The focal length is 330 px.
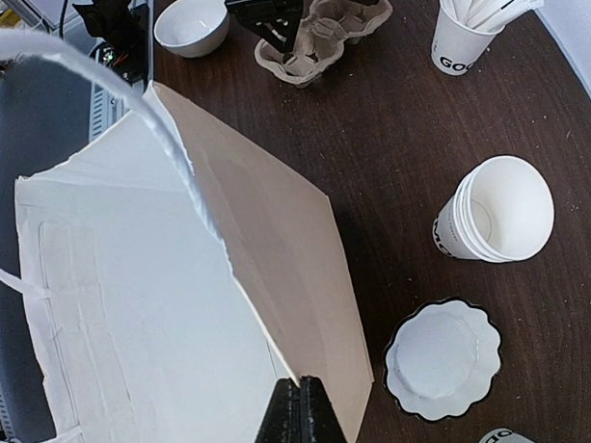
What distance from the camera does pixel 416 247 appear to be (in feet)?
1.204

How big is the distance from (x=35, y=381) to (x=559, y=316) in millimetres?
805

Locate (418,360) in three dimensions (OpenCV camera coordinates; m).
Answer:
(0.141, 0.160, 0.334)

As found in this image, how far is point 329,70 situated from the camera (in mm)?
423

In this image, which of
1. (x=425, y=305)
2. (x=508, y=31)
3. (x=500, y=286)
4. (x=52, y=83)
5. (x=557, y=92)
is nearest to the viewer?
(x=425, y=305)

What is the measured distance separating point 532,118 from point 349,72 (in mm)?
283

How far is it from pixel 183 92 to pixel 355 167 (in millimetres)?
274

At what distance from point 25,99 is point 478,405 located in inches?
37.71

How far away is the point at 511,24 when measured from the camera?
41.2cm

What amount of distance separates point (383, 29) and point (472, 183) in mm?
329

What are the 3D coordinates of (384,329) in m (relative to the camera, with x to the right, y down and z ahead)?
(0.102, 0.125, 0.354)

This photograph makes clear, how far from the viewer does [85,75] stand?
0.477 metres

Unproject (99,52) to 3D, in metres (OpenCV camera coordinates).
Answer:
(-0.368, -0.316, 0.481)

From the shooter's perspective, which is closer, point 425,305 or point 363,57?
point 425,305

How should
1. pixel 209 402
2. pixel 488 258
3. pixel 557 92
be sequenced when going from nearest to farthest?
pixel 209 402 < pixel 488 258 < pixel 557 92

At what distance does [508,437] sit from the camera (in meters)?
0.274

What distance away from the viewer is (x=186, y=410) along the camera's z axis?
0.207 m

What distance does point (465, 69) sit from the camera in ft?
1.267

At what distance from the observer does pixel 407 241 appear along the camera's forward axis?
37.0cm

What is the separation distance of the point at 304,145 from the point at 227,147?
0.919 feet

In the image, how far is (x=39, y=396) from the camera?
37.7cm

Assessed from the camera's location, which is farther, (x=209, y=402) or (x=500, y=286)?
(x=500, y=286)

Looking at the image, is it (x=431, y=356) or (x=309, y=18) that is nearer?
(x=431, y=356)
